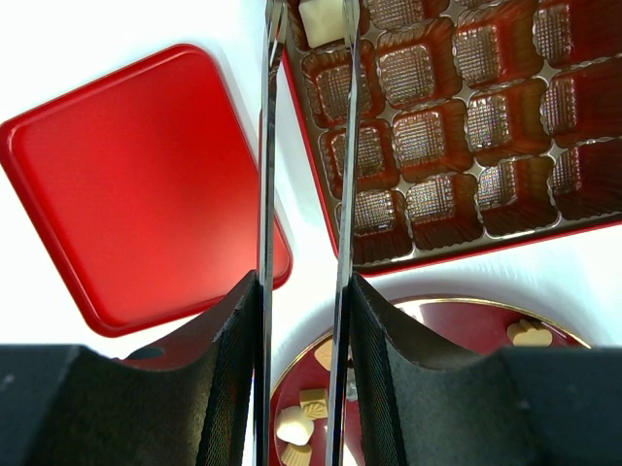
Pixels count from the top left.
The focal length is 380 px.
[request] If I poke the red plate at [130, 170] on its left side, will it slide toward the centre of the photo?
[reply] yes
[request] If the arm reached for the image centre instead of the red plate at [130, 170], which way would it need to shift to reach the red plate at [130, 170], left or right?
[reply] left
